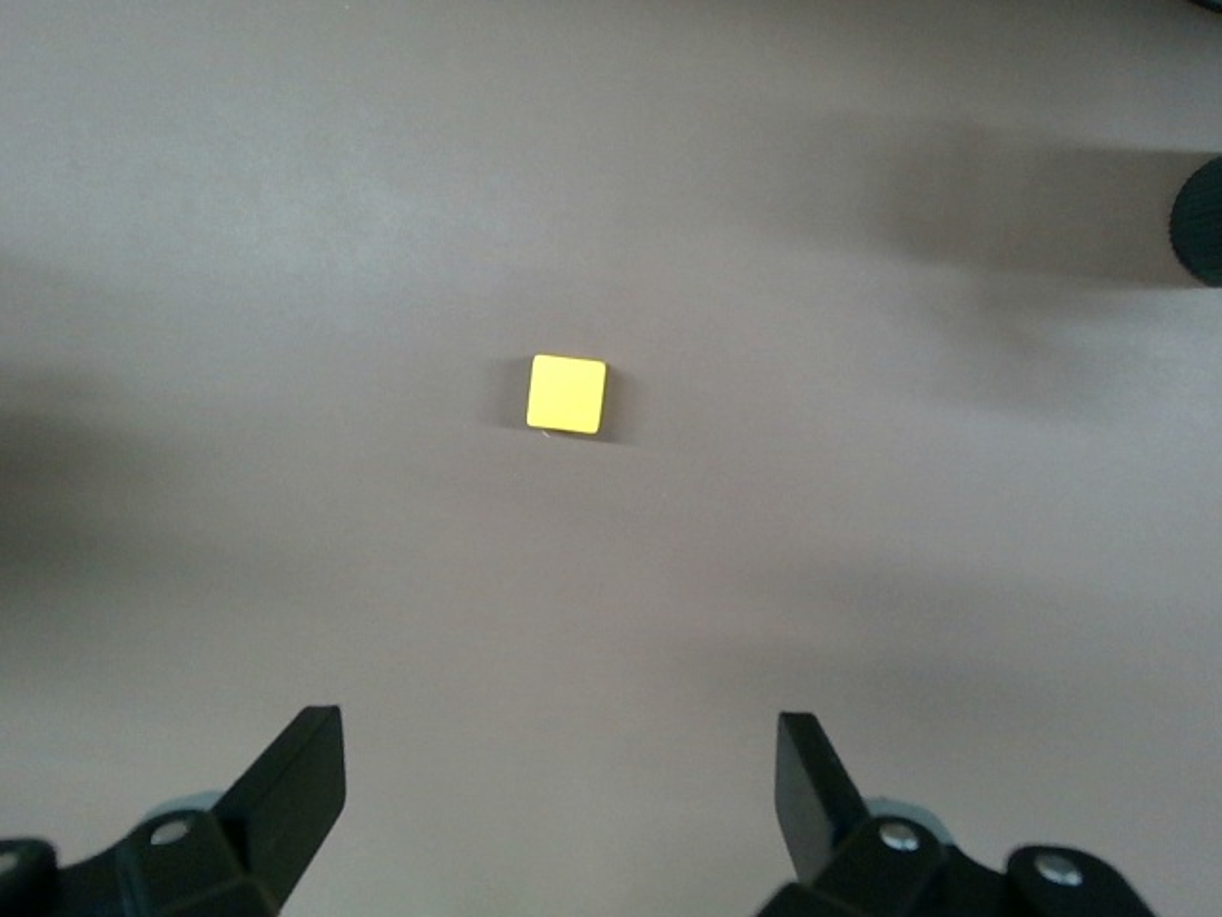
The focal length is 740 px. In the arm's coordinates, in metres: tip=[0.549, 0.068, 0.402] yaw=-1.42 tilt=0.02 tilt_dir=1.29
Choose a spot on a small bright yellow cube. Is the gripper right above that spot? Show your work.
Small bright yellow cube: pixel (566, 383)
Going straight down, the gripper lands at: (606, 482)
Gap right in the picture: about -0.027 m
Gap up in the picture: about 0.076 m
Picture right, in the arm's axes = (cos(yaw), sin(yaw)) = (cos(-1.42), sin(-1.42)) = (0.150, -0.989)
Picture up, in the arm's axes = (-sin(yaw), cos(yaw)) = (0.989, 0.150)
Move = gap right * picture right + gap up * picture up = -0.027 * (0.150, -0.989) + 0.076 * (0.989, 0.150) = (0.071, 0.038) m
New position = tip + move = (0.549, 0.068) + (0.071, 0.038) = (0.620, 0.106) m
Distance to move = sqrt(0.071^2 + 0.038^2) = 0.081 m
Lined up (within 0.02 m)? 0.081 >= 0.02, so no
